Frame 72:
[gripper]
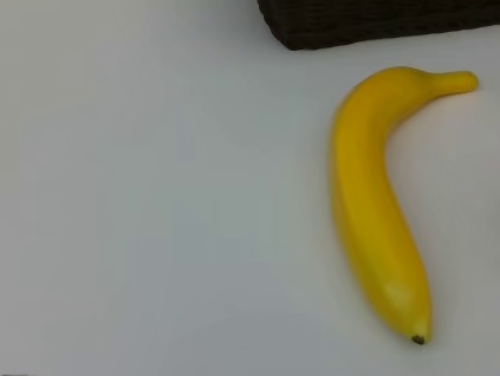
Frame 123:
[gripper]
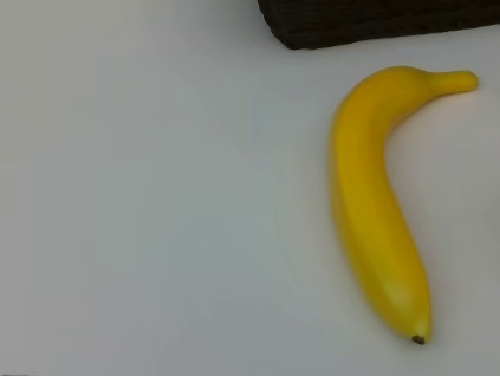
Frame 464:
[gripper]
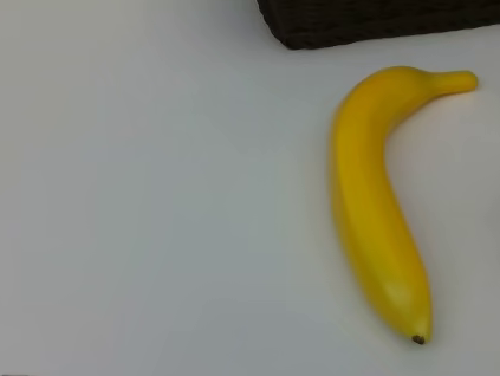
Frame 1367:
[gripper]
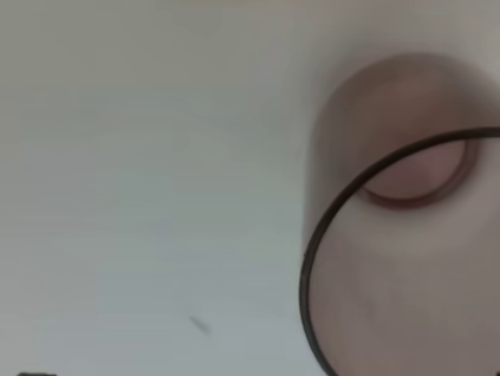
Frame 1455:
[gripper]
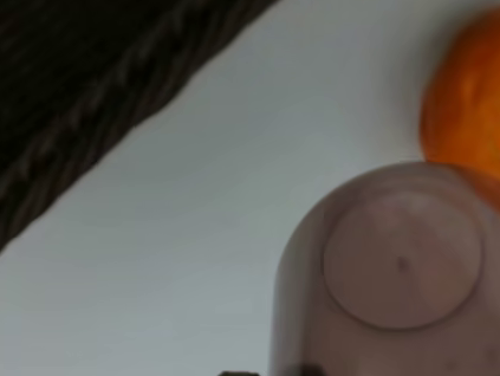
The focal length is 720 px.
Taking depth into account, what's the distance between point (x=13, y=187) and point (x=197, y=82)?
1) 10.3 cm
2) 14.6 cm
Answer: 1) 10.3 cm
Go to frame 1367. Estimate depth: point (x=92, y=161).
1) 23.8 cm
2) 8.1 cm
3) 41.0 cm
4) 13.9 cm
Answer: 1) 23.8 cm
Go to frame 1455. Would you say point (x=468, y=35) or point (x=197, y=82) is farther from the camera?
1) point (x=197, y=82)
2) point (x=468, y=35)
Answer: 1) point (x=197, y=82)
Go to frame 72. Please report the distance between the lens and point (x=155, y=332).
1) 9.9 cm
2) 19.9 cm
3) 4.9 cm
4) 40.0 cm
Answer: 4) 40.0 cm
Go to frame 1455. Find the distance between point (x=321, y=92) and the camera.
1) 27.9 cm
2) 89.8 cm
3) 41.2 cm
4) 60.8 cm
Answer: 1) 27.9 cm
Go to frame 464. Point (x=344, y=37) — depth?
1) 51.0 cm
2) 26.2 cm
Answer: 1) 51.0 cm
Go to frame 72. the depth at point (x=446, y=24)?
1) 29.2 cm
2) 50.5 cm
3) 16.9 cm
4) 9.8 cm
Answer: 2) 50.5 cm
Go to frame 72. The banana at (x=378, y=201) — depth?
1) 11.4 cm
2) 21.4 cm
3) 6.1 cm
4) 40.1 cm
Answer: 4) 40.1 cm
